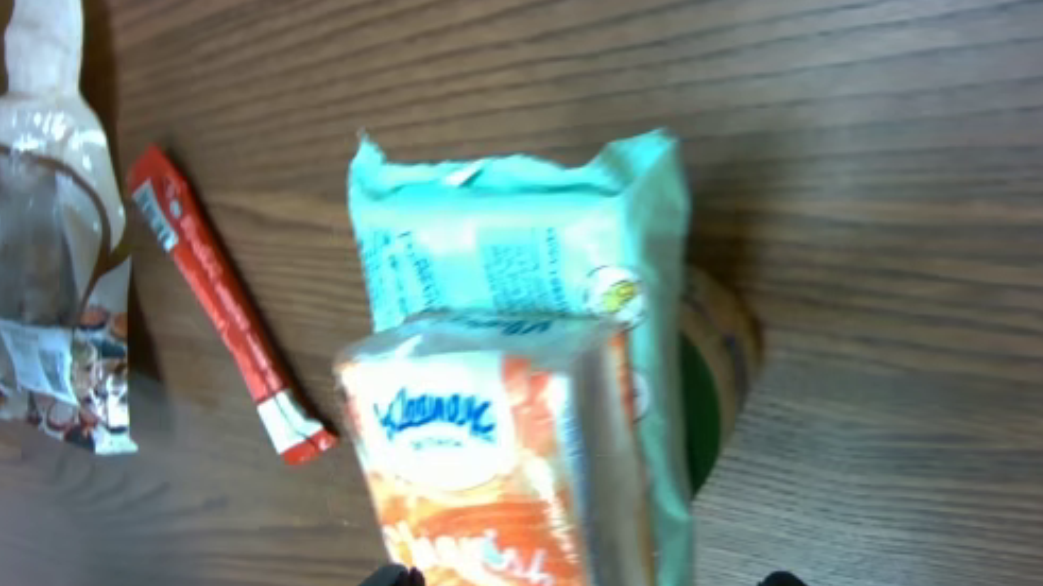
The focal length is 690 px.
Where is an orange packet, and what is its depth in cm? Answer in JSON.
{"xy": [487, 410], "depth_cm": 11.4}
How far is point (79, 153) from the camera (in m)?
0.319
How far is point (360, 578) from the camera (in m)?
0.350
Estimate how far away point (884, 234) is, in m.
0.207
